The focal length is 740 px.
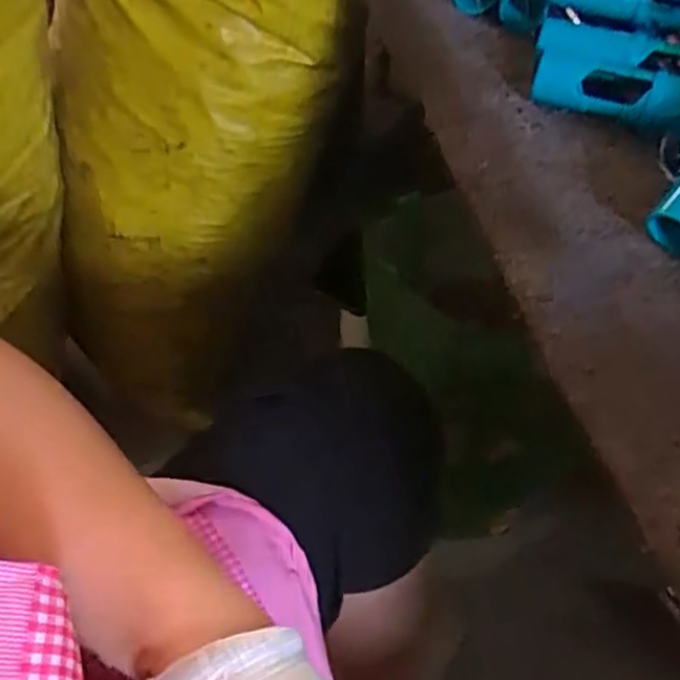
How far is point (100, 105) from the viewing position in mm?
713

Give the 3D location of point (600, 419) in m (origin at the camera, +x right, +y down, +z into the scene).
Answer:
(0.124, 0.038, 0.354)

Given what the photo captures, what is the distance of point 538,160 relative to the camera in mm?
401

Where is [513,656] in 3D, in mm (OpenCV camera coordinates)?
(188, 343, 799)

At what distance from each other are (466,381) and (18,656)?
0.54 metres

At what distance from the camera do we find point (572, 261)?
1.235 ft

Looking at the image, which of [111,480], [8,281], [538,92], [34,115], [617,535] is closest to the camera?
[111,480]

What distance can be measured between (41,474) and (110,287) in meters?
0.55

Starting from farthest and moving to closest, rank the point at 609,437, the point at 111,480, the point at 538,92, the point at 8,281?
the point at 8,281, the point at 538,92, the point at 609,437, the point at 111,480

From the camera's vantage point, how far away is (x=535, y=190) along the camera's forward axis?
0.40 metres

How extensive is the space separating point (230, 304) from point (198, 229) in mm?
149

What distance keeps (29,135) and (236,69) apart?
7.46 inches

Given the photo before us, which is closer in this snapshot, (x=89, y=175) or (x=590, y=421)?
(x=590, y=421)

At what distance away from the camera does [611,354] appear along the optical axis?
1.179 feet

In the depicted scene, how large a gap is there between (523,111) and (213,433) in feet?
0.91

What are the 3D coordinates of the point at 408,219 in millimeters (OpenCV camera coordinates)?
(66, -116, 716)

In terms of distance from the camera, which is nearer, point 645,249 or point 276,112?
point 645,249

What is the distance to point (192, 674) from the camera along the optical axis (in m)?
0.23

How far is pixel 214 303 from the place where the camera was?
861 mm

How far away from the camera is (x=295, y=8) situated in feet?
1.98

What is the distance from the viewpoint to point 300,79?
0.66m

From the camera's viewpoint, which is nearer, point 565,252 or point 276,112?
point 565,252
